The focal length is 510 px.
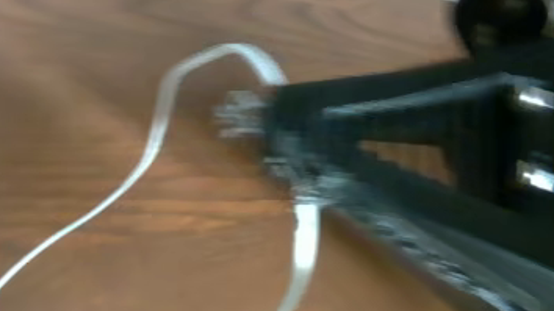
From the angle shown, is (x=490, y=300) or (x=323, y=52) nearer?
(x=490, y=300)

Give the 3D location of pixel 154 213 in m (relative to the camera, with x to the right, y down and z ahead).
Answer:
(-0.108, 0.051, 0.446)

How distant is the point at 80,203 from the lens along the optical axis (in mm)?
416

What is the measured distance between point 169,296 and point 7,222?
0.452ft

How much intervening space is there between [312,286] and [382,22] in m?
0.442

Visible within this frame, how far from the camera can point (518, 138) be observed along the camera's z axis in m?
0.119

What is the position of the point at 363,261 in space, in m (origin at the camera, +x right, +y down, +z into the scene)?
(0.095, 0.116, 0.546)

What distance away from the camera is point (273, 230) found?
50.3cm

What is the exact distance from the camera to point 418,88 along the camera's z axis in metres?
0.123

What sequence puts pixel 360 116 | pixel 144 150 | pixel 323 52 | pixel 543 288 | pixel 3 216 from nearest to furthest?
1. pixel 543 288
2. pixel 360 116
3. pixel 3 216
4. pixel 144 150
5. pixel 323 52

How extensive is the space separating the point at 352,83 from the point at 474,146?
0.117 ft

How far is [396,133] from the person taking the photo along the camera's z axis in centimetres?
12.7

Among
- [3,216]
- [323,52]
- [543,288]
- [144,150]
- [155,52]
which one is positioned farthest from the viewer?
[323,52]

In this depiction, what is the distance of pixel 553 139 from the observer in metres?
0.114

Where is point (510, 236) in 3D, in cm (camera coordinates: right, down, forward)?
(4.7, 1.7, 10.1)

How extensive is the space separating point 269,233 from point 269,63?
0.213 m

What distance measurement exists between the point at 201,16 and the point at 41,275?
0.332m

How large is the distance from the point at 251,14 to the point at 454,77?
20.81 inches

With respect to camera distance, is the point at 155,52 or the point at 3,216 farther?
the point at 155,52

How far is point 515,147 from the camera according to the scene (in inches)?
4.67

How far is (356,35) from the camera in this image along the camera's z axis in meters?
0.720

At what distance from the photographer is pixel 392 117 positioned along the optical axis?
123 mm

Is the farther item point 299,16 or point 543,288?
point 299,16
